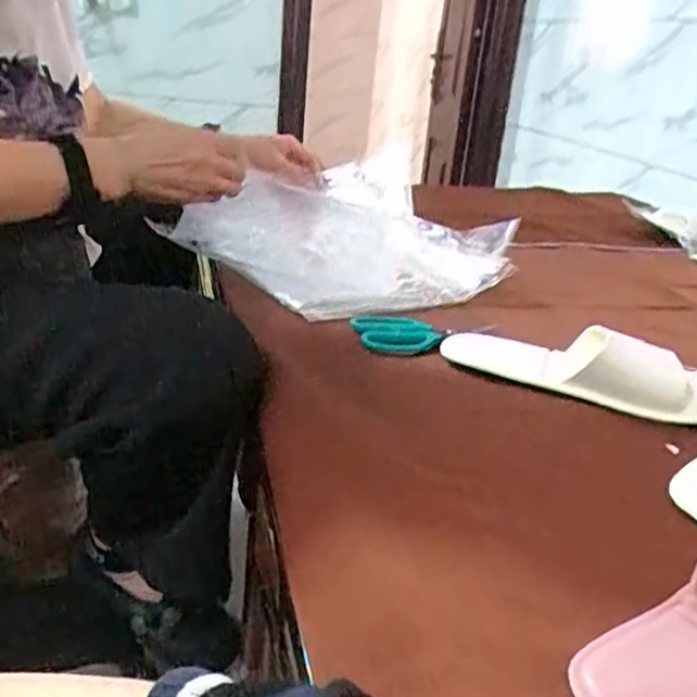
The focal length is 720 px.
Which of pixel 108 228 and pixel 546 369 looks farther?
pixel 108 228

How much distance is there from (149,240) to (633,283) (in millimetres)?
616

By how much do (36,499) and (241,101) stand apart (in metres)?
1.647

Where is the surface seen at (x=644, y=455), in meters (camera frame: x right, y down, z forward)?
(0.222, 0.080, 0.543)

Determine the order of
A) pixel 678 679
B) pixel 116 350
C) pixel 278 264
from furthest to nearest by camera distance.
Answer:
1. pixel 278 264
2. pixel 116 350
3. pixel 678 679

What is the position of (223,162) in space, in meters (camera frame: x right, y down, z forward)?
(-0.126, -0.187, 0.730)

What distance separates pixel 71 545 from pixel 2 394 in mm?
189

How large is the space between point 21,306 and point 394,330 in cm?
36.9

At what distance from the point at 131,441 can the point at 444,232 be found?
1.674 ft

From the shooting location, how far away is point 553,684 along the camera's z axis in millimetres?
337

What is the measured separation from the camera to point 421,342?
27.41 inches

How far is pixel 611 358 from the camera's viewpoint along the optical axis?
0.600 metres

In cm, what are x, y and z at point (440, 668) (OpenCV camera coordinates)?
(4.3, 14.9, 33.8)

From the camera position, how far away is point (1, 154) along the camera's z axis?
1.999 feet

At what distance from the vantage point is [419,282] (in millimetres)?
837

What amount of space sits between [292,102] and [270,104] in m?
0.117

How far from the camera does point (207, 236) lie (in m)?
0.916

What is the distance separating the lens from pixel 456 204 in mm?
1332

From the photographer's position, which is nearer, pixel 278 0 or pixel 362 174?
pixel 362 174

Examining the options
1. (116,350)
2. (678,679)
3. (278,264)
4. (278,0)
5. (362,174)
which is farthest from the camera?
(278,0)

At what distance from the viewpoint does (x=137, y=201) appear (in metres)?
0.756

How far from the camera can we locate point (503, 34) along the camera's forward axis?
269.0 centimetres

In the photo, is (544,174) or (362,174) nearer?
(362,174)
